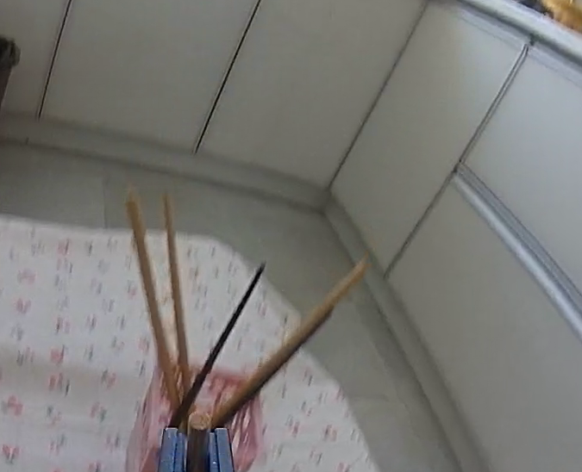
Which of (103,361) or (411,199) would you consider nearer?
(103,361)

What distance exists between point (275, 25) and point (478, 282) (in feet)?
2.391

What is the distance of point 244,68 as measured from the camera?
1.242 metres

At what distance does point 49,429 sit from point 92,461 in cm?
4.4

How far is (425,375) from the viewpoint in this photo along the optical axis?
1107 millimetres

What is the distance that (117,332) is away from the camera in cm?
47.4

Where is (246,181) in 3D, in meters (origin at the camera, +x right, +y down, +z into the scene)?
(-0.119, -0.149, 1.443)

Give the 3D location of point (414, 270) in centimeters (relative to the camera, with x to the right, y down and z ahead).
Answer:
(27.5, 7.0, 116.6)

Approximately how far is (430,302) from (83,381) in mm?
832

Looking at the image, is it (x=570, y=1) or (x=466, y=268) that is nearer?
(x=466, y=268)

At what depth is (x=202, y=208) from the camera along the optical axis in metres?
1.308

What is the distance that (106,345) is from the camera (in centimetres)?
45.4

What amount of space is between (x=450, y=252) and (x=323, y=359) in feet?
1.130

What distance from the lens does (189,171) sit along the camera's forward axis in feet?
4.520

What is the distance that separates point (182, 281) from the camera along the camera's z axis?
583 mm

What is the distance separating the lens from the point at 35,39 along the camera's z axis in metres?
1.029

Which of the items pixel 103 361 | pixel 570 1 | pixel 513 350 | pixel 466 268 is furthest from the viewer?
pixel 570 1
